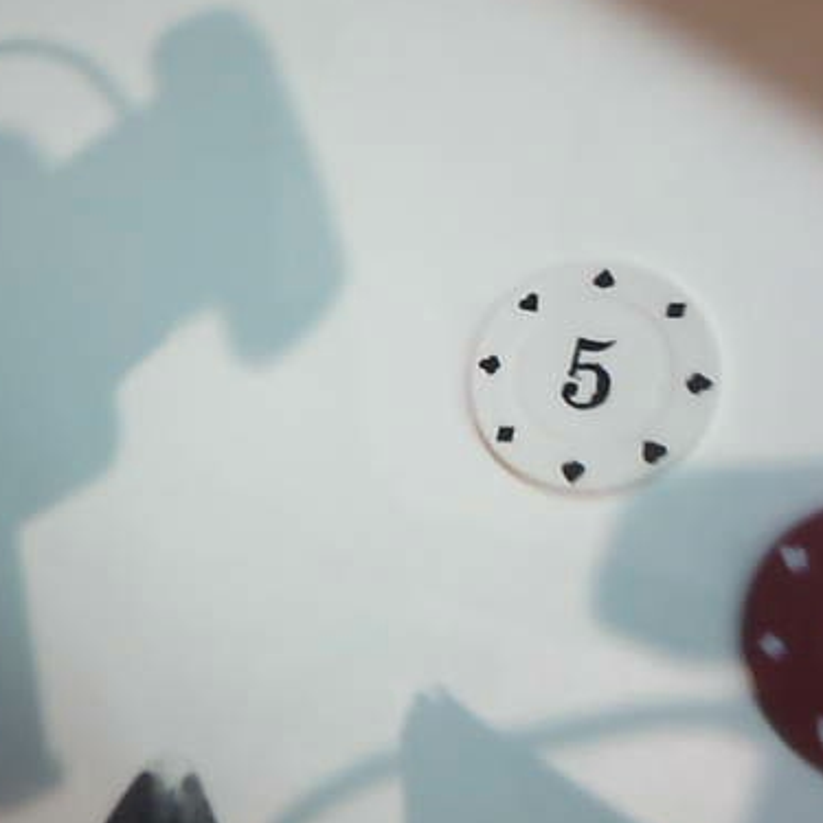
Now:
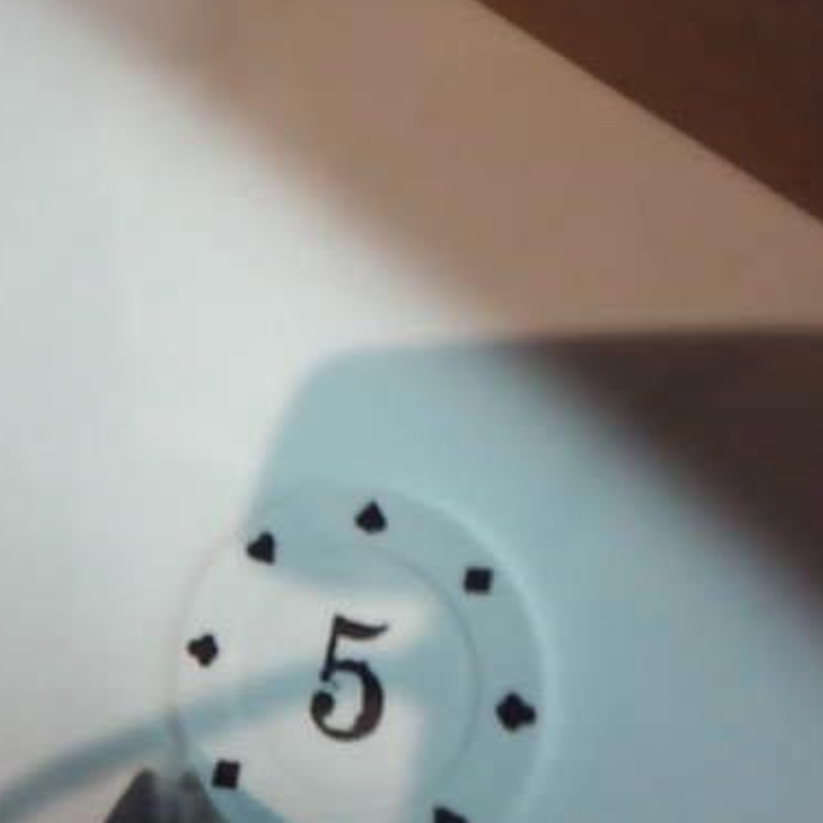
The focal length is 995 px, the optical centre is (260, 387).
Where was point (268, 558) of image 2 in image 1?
[533, 308]
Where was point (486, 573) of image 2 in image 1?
[681, 306]
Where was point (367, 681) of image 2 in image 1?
[600, 374]
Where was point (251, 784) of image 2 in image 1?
[521, 439]
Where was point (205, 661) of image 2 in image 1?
[491, 371]
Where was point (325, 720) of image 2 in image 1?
[572, 398]
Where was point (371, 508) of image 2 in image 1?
[605, 273]
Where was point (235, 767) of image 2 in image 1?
[511, 429]
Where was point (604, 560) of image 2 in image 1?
[762, 294]
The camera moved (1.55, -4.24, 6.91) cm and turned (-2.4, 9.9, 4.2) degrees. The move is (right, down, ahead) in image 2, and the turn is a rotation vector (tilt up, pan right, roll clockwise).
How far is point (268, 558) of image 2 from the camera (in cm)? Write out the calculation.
Same point in image 1: (533, 308)
Lens distortion: small
Corrected for the turn = (533, 308) rotated by (2.4, -9.9, -4.2) degrees = (348, 256)
Parallax in y = 256 - 558 = -302 px
Pixels from centre = 256 - 387 = -131 px
Depth = (focal length * move down - pixels from centre * move ahead) / parallax = (995 * (-4.24) - (-131) * 6.91) / (-302) = (-4218.8 - (-905.21)) / (-302) = -3313.59 / (-302) = 11.0 cm
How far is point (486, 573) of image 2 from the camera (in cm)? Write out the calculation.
Same point in image 1: (681, 306)
Lens distortion: small
Corrected for the turn = (681, 306) rotated by (2.4, -9.9, -4.2) degrees = (484, 246)
Parallax in y = 246 - 573 = -327 px
Pixels from centre = 246 - 387 = -141 px
Depth = (focal length * move down - pixels from centre * move ahead) / parallax = (995 * (-4.24) - (-141) * 6.91) / (-327) = (-4218.8 - (-974.31)) / (-327) = -3244.49 / (-327) = 9.9 cm
